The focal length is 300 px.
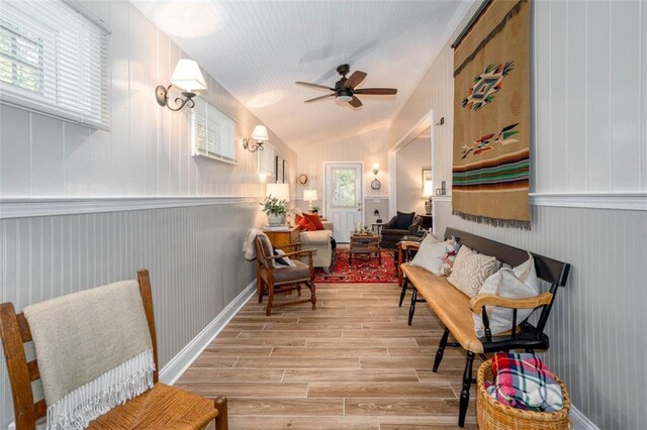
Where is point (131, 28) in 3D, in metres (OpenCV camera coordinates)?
(-1.12, -1.09, 1.77)

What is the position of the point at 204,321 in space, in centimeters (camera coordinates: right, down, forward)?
(-104, 93, 263)

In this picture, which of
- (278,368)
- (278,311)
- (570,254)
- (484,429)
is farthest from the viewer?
(278,311)

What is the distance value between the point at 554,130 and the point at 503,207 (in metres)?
0.58

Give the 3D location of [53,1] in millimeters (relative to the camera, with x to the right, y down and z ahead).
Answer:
(-1144, -904, 1276)

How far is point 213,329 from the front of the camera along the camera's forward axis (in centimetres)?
276

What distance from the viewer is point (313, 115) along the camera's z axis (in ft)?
17.3

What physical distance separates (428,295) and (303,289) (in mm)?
2197

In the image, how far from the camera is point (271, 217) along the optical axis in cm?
421

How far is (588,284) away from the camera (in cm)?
148

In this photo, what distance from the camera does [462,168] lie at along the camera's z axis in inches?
109

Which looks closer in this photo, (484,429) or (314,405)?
(484,429)

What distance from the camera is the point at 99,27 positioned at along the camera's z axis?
1.51 metres

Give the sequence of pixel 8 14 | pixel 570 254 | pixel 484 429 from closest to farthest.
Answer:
1. pixel 8 14
2. pixel 484 429
3. pixel 570 254

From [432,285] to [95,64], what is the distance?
2.62m

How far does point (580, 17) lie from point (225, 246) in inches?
123

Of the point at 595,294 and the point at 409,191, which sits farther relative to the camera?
the point at 409,191

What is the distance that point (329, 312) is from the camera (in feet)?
10.8

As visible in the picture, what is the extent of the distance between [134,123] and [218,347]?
1846 mm

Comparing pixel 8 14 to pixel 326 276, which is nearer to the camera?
pixel 8 14

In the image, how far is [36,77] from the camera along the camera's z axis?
120 centimetres

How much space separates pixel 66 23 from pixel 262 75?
1970mm

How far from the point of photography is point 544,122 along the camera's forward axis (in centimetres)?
176
